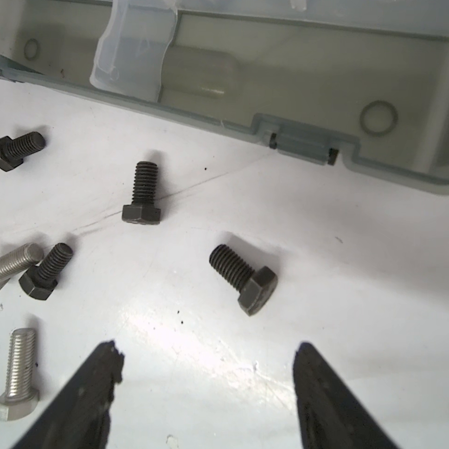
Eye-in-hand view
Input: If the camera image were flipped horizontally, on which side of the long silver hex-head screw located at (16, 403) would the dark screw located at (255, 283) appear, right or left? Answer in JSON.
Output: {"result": "left"}
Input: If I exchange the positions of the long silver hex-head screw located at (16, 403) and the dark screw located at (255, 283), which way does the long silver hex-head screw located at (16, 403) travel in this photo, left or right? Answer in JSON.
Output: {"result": "right"}
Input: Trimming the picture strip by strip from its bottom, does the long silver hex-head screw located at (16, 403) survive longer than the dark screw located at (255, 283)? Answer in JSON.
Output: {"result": "no"}
